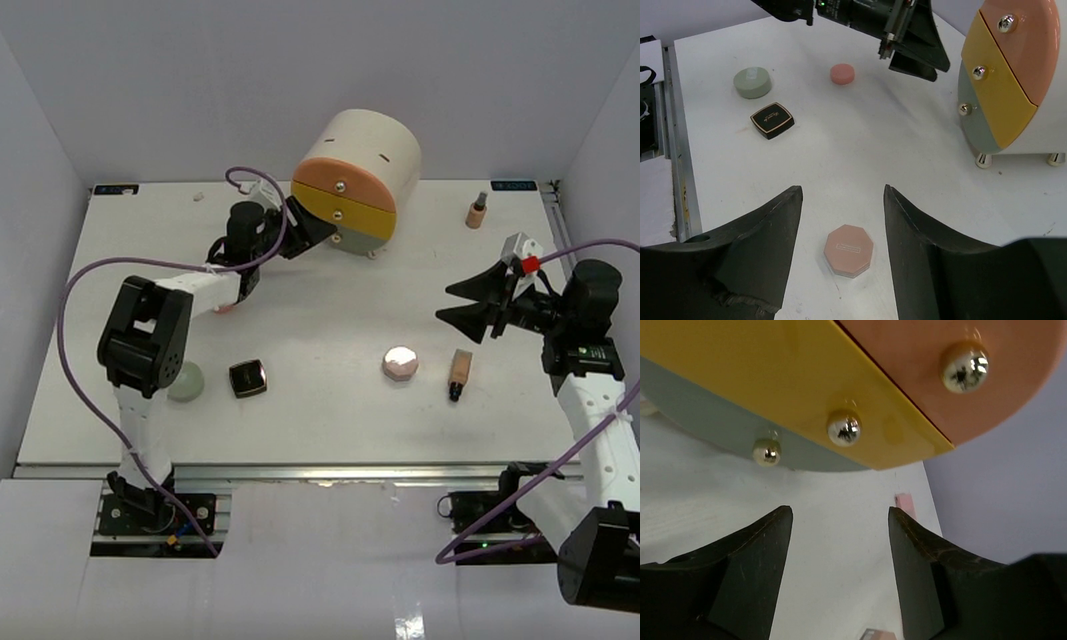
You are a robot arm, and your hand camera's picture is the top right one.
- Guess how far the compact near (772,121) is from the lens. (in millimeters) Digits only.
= 496
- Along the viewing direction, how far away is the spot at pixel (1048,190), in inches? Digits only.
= 16.7
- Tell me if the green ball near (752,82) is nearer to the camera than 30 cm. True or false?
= False.
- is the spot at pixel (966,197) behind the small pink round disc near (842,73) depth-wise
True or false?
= False.
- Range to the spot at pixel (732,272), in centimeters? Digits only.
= 6.7
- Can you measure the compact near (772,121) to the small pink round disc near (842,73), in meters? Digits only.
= 0.196
